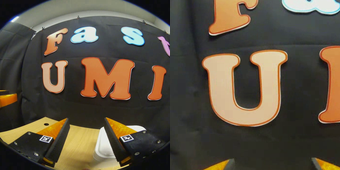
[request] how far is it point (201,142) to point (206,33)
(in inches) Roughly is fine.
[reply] 20
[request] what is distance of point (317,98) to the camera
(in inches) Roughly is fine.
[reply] 20
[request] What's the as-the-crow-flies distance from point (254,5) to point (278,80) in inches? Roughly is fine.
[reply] 14
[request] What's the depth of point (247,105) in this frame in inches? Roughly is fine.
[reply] 21
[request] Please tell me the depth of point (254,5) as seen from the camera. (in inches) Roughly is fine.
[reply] 22
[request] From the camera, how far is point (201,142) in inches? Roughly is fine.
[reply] 23
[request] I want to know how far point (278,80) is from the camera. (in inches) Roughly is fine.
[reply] 21
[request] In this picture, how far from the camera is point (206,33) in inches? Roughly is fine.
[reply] 23
